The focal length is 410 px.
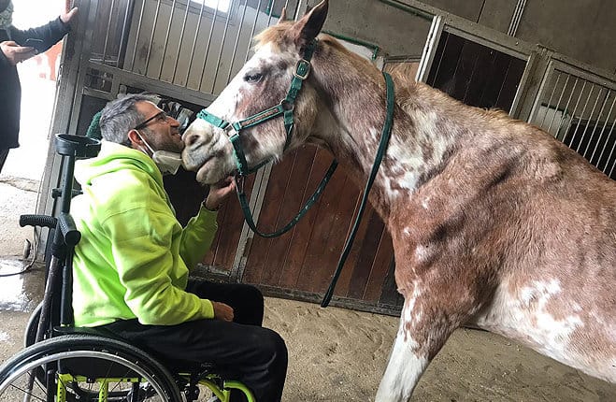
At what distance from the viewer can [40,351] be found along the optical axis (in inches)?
40.8

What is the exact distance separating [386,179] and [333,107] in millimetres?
329

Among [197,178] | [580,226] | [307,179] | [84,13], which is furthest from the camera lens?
[307,179]

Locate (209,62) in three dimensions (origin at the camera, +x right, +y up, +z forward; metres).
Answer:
(-1.09, 1.54, 4.54)

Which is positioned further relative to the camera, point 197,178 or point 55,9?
point 55,9

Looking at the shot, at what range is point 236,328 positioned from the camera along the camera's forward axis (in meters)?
1.22

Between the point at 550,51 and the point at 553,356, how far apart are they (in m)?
2.36

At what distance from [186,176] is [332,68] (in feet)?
4.88

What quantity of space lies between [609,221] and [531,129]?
39cm

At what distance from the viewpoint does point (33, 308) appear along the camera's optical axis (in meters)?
2.18

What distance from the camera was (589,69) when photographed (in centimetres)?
300

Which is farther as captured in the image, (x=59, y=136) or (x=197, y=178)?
(x=197, y=178)

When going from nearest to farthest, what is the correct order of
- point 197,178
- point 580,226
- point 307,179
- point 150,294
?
point 150,294 < point 580,226 < point 197,178 < point 307,179

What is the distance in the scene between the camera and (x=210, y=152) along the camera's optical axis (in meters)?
1.46

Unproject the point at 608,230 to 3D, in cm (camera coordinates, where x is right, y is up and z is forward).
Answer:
(92, -9, 125)

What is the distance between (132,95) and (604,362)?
1.76 meters

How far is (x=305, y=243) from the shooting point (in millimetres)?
3014

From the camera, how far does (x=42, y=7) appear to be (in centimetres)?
446

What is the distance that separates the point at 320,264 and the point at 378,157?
175 centimetres

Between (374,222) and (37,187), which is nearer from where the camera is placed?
(374,222)

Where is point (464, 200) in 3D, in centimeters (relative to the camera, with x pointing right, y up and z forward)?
(52, 0, 137)

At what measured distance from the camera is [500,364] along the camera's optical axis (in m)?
2.90

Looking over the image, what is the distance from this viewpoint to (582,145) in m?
4.36
